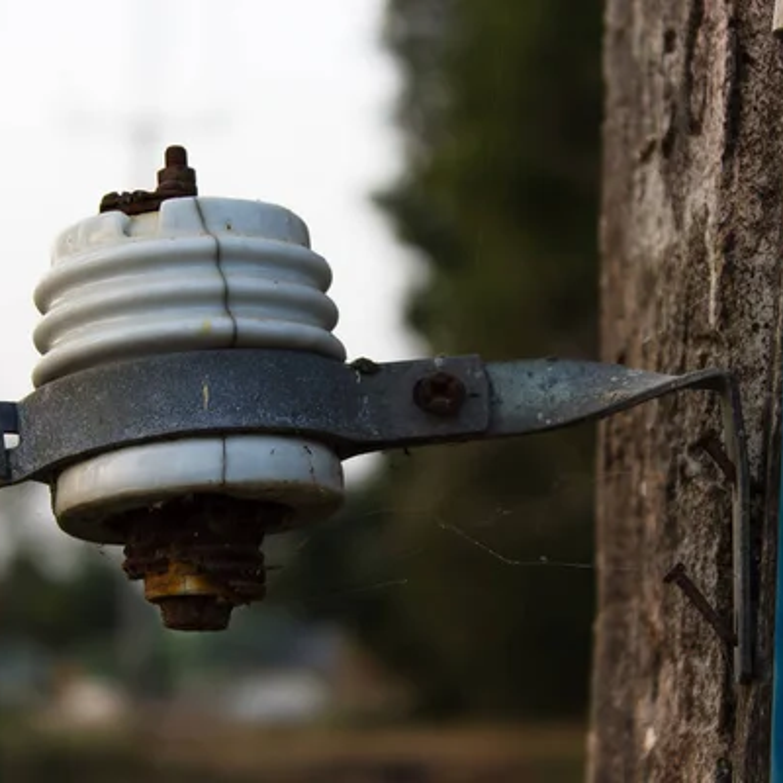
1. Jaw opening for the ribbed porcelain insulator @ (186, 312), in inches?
3.0 in
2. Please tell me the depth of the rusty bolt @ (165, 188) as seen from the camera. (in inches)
30.6 in
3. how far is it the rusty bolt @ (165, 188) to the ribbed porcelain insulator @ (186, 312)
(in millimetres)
52 mm
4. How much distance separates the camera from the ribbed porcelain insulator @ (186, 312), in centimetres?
73.8 cm
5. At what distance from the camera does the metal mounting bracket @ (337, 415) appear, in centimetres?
75.3 cm
